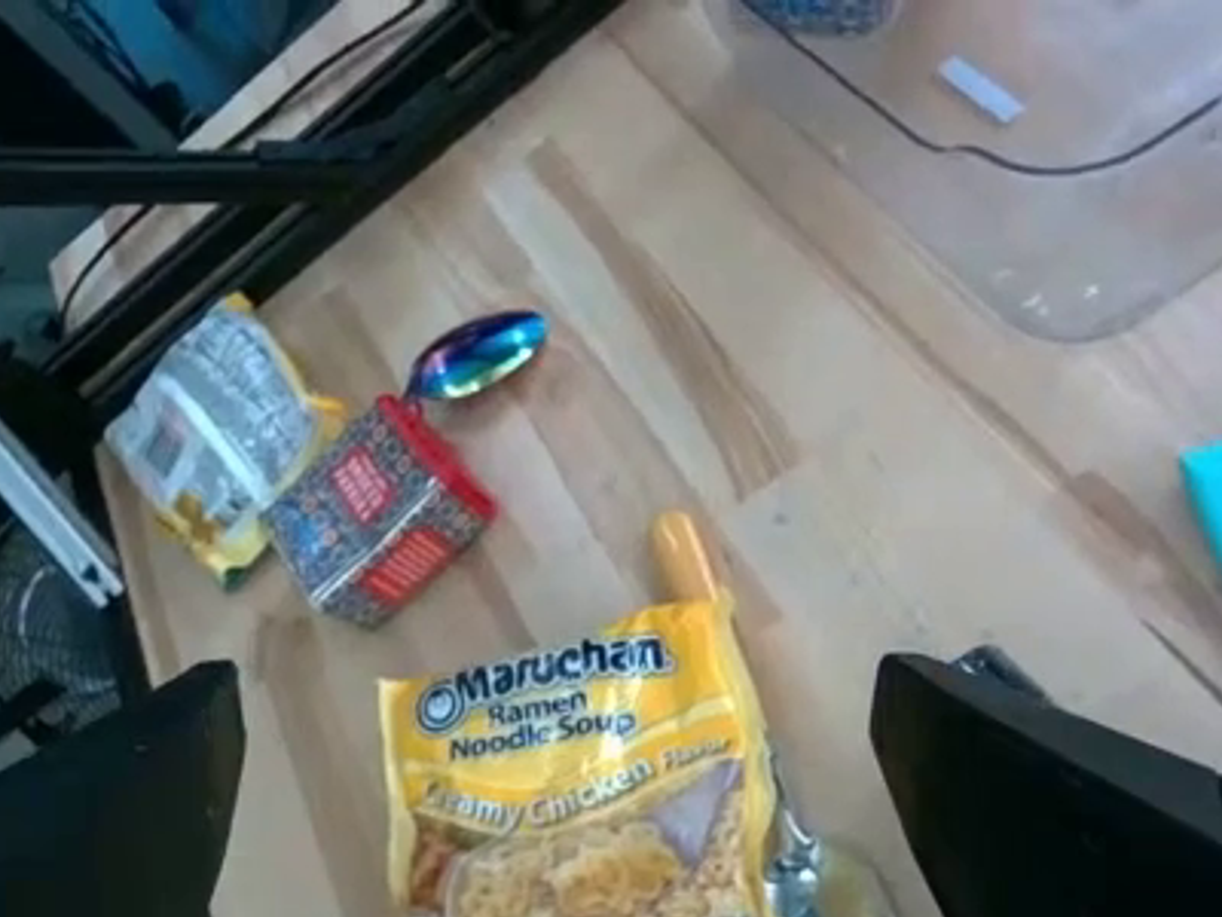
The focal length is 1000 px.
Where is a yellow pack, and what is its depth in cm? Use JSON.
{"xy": [578, 784], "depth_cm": 33.2}
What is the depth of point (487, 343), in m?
0.460
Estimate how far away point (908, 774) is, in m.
0.112
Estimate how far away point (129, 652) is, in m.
0.516
